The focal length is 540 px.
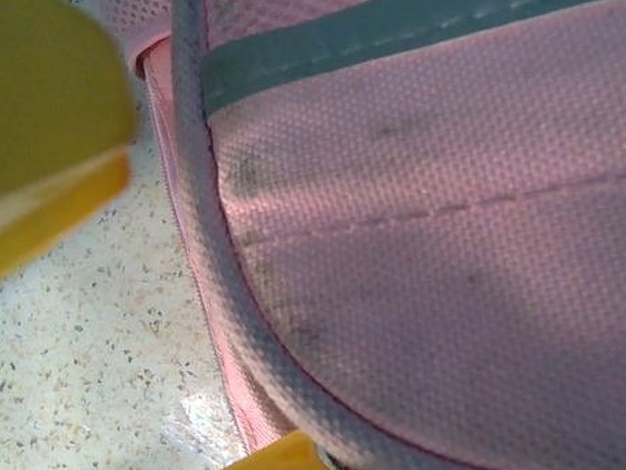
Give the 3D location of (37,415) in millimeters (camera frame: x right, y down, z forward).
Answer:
(-119, 78, 235)

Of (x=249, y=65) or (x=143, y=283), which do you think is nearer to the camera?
(x=249, y=65)

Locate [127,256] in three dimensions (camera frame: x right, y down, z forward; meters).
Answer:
(-0.078, 0.009, 0.232)

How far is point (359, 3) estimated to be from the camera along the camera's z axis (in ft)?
0.237

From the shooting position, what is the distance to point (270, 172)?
71 mm

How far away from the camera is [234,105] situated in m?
0.074

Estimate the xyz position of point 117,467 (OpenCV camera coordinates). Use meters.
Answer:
(-0.079, 0.095, 0.219)

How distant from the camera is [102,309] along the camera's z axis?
232 mm

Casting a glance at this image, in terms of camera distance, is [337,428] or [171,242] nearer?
[337,428]

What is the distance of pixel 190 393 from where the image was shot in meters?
0.213

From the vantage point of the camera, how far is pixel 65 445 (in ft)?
0.749

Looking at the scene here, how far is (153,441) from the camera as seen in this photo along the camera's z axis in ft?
0.705

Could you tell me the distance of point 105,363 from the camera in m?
0.228

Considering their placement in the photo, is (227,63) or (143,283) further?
(143,283)

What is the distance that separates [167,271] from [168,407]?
5.5 cm

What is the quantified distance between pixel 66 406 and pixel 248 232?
0.202 m

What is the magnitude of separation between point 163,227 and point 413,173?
178 mm

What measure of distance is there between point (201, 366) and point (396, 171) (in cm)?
16.7

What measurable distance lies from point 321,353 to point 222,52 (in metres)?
0.043

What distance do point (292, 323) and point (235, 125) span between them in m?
0.027

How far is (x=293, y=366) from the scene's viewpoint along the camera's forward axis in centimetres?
6.4
